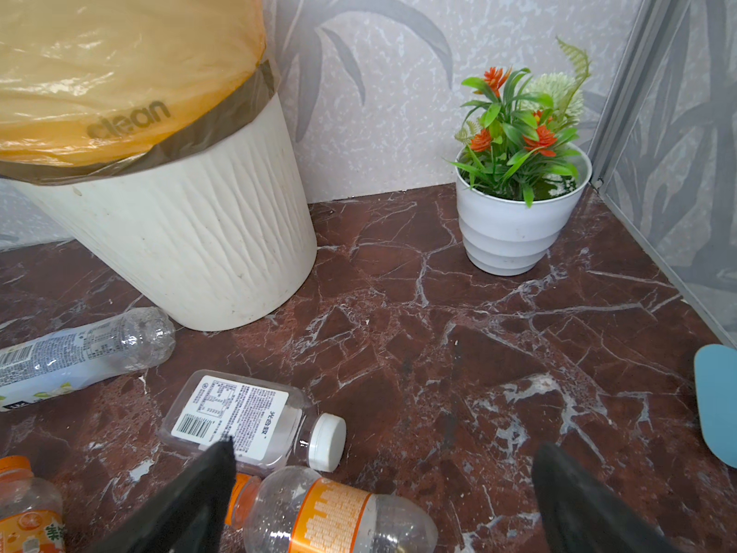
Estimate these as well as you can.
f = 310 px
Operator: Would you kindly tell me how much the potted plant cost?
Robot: I can't tell its price from a photo.
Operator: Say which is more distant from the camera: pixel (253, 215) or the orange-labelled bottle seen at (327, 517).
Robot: That's pixel (253, 215).
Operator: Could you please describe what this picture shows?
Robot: Several plastic bottles lie on a dark reddish-brown marbled surface near a white bin with a yellow liner and a small potted plant, with dark gripper fingers at the bottom edge.
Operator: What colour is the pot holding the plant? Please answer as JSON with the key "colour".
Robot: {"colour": "white"}
